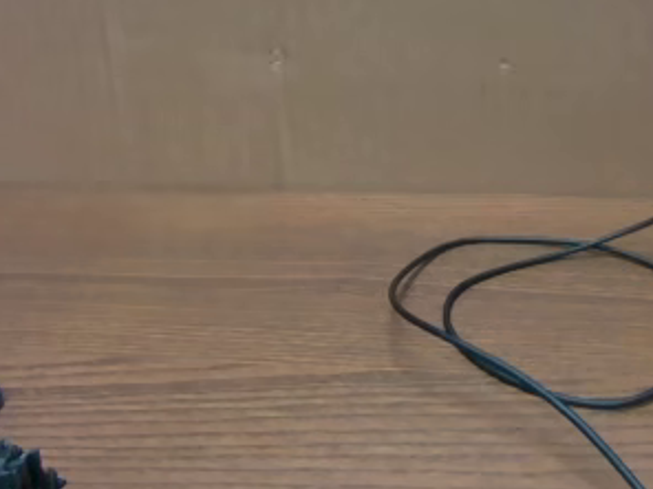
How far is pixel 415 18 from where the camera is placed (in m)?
0.56

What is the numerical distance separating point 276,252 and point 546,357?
22.5 cm

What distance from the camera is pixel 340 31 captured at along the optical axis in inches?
22.91

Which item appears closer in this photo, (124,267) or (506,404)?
(506,404)

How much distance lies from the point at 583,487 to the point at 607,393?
7.1 centimetres

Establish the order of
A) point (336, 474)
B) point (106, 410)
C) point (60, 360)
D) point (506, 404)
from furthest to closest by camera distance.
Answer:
1. point (60, 360)
2. point (106, 410)
3. point (506, 404)
4. point (336, 474)

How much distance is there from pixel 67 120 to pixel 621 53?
0.48m

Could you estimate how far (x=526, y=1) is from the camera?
1.771ft

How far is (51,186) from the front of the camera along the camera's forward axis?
0.70 m

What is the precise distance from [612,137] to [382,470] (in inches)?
14.54

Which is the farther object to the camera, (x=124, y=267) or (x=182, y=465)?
(x=124, y=267)

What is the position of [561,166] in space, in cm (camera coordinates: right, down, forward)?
(20.1, -6.7, 59.4)

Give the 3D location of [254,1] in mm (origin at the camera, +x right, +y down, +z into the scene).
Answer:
(-57, -199, 586)

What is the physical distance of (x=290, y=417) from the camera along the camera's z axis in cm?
38.1

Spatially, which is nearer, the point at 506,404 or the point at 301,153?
the point at 506,404

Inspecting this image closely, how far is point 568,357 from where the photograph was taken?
0.40 m

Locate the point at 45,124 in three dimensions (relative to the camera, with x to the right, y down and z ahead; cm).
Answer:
(-25.3, -11.0, 67.6)

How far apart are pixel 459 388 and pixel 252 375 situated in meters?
0.12

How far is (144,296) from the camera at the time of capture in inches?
19.80

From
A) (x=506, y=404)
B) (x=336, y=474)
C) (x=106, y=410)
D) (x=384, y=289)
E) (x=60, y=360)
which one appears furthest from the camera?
(x=384, y=289)

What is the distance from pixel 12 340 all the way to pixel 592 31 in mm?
467

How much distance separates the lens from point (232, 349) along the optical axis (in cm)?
44.1

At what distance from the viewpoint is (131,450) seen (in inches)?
14.61
